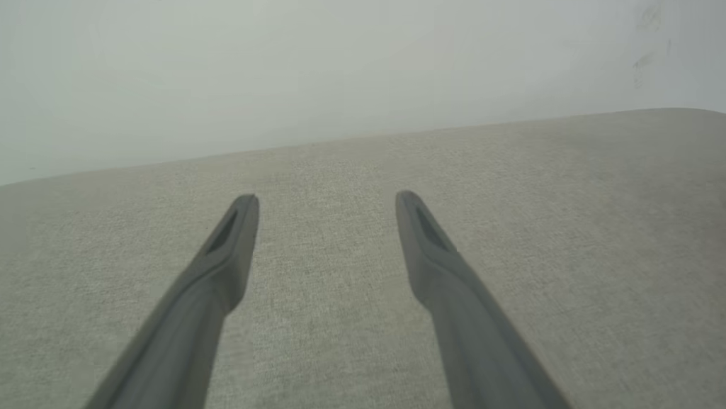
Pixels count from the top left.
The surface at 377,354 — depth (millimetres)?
183 millimetres.
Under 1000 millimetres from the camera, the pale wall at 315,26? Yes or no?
Yes.
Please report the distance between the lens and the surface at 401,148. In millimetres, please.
379 millimetres.
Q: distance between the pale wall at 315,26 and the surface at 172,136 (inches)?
11 inches.
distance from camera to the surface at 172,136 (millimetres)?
529 millimetres.
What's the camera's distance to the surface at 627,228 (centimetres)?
26 centimetres.
